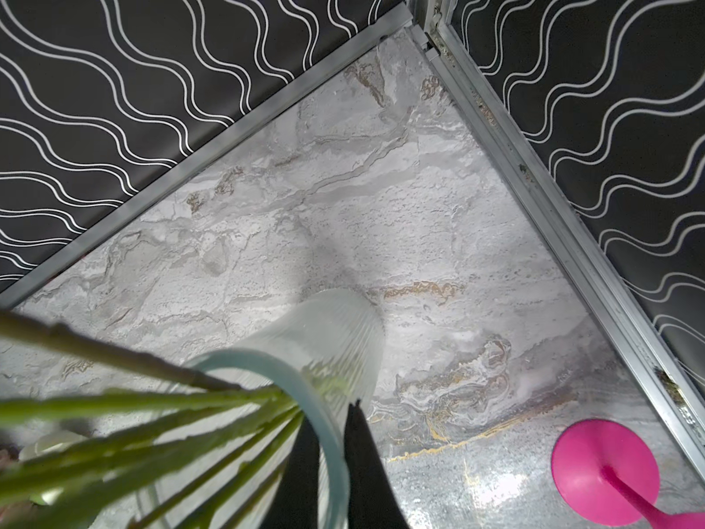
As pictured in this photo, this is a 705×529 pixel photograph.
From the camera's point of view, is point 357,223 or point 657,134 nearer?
point 657,134

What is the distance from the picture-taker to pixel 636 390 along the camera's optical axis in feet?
0.847

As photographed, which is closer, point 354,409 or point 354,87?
point 354,409

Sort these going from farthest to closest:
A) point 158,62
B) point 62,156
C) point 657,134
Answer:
point 62,156 → point 158,62 → point 657,134

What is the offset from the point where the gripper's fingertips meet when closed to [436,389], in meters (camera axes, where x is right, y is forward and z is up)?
(0.081, 0.177, -0.056)

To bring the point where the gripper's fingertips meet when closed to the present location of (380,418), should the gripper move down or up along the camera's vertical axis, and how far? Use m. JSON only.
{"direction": "down", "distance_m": 0.083}

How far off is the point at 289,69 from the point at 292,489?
13.41 inches

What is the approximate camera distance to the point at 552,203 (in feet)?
1.020

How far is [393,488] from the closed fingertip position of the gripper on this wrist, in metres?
0.229

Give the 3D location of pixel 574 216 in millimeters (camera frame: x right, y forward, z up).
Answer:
(218, 307, 45)

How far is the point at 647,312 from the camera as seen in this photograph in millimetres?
283

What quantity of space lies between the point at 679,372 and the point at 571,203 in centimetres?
15.3

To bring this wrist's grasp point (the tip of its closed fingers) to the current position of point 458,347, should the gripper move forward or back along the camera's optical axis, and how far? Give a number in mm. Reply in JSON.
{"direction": "forward", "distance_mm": 177}

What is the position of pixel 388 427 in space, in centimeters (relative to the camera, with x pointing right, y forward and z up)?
(3.2, 27.5, -13.8)

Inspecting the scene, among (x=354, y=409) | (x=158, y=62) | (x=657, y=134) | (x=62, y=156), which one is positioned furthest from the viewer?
(x=62, y=156)

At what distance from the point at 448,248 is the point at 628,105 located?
14.5 centimetres

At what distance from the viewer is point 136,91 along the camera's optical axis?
0.777 feet

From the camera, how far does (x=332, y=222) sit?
290mm

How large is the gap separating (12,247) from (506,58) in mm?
549

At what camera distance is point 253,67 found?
0.277 m

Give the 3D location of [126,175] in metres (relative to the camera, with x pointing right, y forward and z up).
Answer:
(-0.248, 0.305, 0.092)

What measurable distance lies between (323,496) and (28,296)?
1.521ft

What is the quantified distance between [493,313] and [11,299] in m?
0.550

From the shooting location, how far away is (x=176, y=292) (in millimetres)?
302

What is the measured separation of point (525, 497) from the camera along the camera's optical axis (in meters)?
0.262

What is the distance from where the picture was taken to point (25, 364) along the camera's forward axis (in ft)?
1.039

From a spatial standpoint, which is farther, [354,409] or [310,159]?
[310,159]
